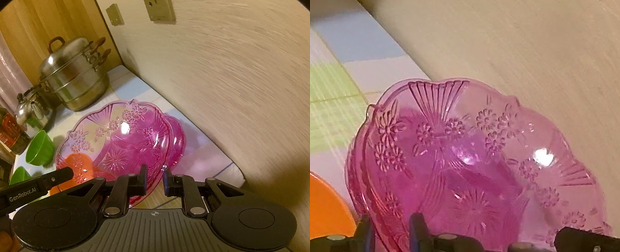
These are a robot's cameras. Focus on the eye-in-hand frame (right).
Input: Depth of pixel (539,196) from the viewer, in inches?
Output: 10 inches.
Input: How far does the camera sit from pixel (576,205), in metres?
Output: Estimated at 0.24 metres.
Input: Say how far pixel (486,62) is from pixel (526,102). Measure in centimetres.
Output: I get 8 centimetres.
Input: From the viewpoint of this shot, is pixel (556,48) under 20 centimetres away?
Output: no
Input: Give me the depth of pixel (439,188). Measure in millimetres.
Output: The camera is 221 millimetres from pixel (439,188).
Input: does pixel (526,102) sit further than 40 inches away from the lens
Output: no
